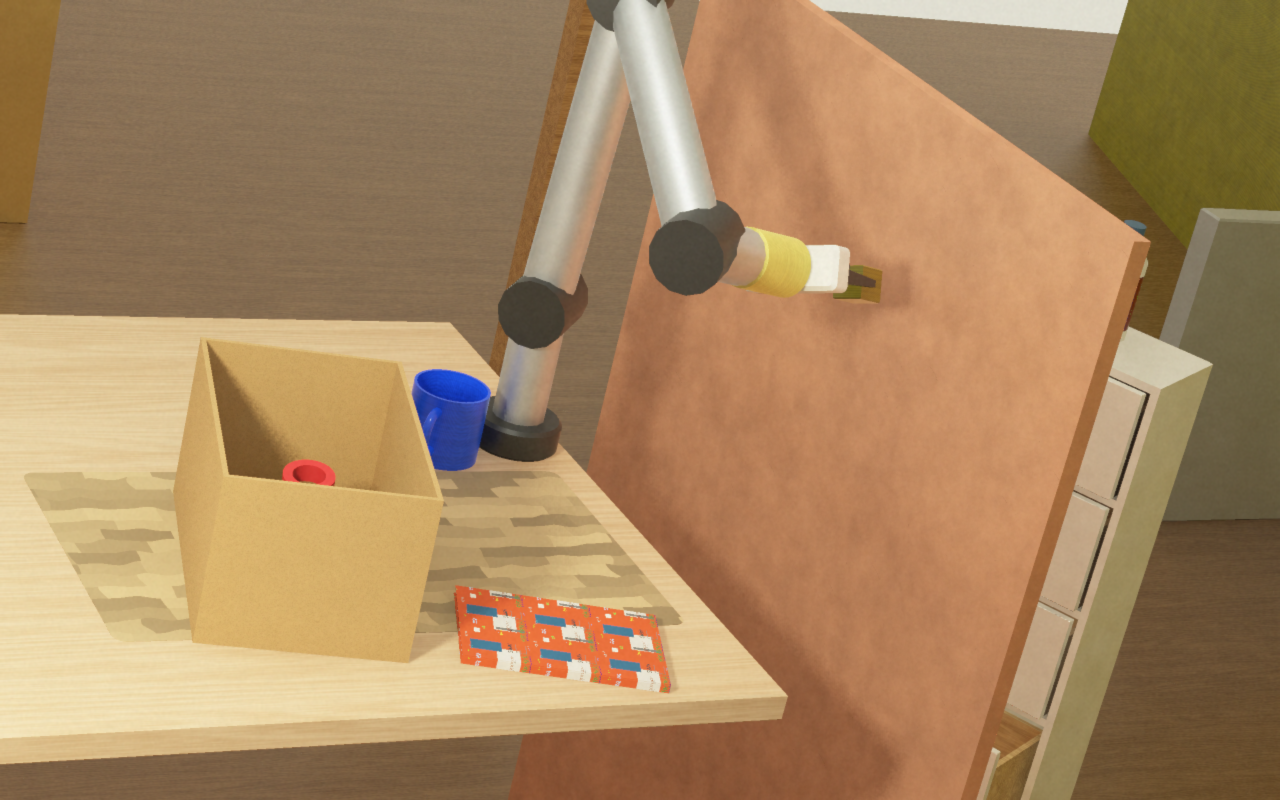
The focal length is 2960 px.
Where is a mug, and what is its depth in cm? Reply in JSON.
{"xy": [451, 416], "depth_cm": 310.0}
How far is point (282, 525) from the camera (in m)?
2.644
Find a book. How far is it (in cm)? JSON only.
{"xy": [560, 639], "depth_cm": 282.1}
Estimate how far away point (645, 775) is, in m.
3.573
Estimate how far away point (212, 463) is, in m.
2.690
